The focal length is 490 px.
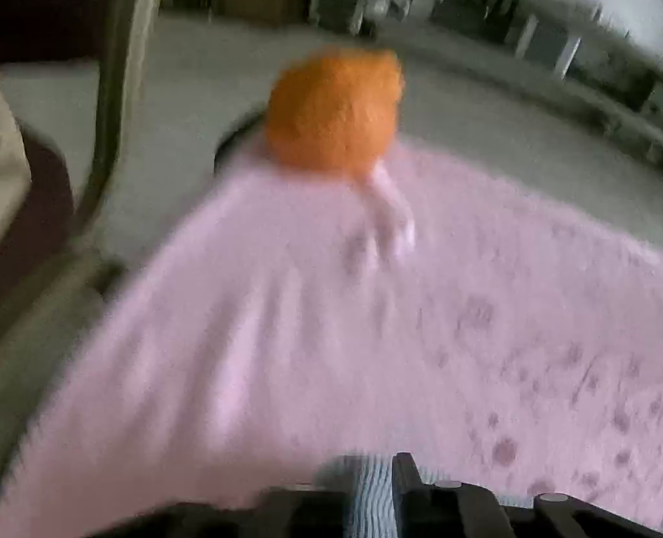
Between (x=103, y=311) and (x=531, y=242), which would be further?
(x=531, y=242)

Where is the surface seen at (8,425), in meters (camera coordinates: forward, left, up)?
(0.171, 0.144, -0.061)

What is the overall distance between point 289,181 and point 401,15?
6.218 ft

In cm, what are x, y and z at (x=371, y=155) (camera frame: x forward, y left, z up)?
(33.2, -2.7, 8.0)

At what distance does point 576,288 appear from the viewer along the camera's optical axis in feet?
1.08

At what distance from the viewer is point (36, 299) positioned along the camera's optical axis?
0.693 feet

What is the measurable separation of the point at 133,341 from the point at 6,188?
0.10 metres

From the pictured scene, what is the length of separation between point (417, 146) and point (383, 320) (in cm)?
21.7

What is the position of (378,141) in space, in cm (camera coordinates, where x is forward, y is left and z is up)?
(32.6, -3.1, 8.9)

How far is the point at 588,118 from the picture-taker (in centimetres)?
192.6

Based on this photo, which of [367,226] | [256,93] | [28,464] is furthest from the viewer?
[256,93]

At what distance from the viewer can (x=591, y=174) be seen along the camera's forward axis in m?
1.54

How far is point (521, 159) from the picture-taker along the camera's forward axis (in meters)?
1.45

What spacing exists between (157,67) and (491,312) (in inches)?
60.74

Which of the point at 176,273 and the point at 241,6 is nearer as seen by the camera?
the point at 176,273

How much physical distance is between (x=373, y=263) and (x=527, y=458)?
144 millimetres

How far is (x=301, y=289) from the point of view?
0.26 meters

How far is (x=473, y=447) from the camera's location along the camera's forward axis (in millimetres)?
214

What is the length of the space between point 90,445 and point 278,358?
0.317 feet

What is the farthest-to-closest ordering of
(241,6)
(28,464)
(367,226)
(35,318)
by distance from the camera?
(241,6)
(367,226)
(35,318)
(28,464)

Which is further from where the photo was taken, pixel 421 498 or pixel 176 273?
pixel 176 273

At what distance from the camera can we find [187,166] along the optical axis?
3.494 ft

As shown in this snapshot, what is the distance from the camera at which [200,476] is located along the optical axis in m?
0.18
